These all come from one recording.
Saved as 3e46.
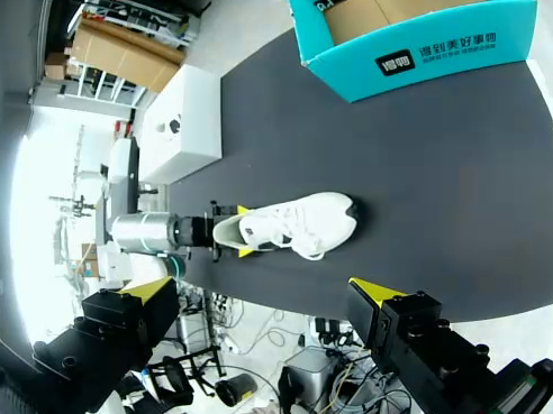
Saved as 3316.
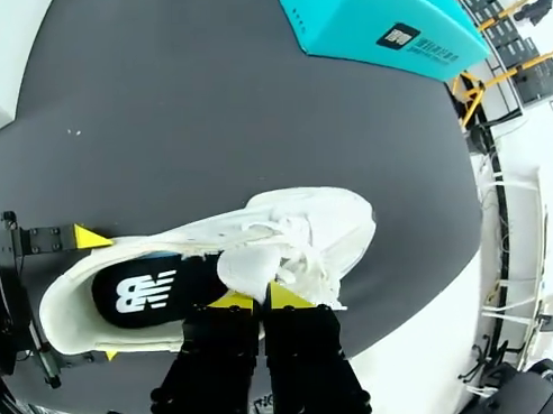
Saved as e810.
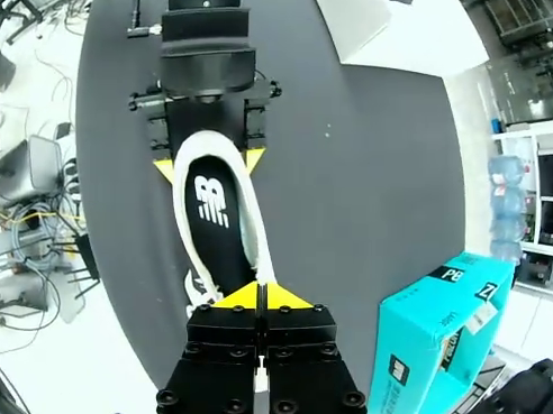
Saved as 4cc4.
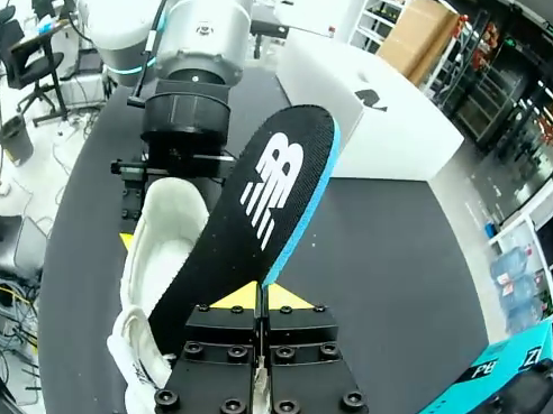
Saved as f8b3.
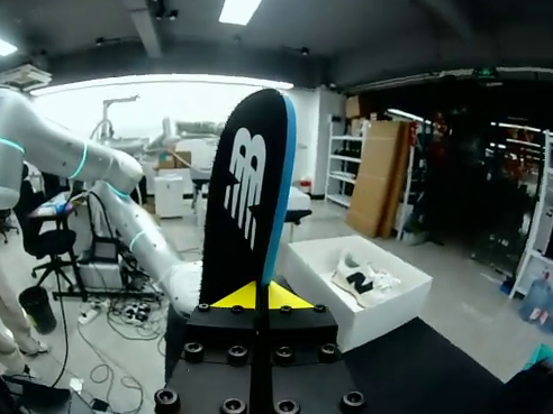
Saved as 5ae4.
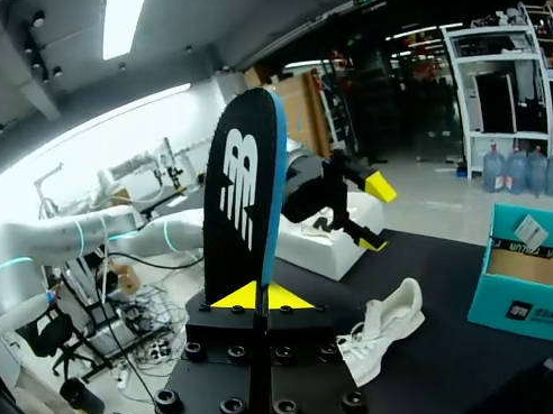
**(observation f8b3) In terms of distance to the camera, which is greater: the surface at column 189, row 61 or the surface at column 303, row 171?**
The surface at column 303, row 171.

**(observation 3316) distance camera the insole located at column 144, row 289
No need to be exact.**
0.16 m.

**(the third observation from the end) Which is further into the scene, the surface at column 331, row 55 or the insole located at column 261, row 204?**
The surface at column 331, row 55.

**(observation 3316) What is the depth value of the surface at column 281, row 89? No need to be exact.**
0.26 m.

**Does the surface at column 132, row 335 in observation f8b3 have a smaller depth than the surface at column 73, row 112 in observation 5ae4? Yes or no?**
Yes.

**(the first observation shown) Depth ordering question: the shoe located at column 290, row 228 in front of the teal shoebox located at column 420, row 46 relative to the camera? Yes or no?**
No.

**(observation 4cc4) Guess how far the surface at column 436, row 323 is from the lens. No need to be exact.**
0.28 m.

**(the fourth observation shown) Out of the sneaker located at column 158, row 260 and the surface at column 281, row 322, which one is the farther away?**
The sneaker located at column 158, row 260.

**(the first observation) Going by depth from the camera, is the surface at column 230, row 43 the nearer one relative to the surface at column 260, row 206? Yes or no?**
No.

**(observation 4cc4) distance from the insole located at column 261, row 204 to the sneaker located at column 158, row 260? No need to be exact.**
0.13 m.

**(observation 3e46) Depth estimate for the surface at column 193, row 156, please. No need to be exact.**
0.64 m.

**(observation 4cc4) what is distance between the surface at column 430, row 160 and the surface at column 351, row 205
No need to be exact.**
0.22 m.

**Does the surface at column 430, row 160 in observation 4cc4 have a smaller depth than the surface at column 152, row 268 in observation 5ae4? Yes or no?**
Yes.

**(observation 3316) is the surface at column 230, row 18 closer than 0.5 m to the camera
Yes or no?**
Yes.

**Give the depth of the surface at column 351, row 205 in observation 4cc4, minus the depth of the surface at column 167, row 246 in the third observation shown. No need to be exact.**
0.09 m.

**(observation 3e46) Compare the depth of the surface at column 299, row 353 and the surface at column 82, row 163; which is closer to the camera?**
The surface at column 299, row 353.

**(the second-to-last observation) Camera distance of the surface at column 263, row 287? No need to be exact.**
0.11 m.

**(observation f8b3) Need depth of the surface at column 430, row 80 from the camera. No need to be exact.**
2.87 m.

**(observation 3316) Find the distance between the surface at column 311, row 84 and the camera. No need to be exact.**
0.27 m.

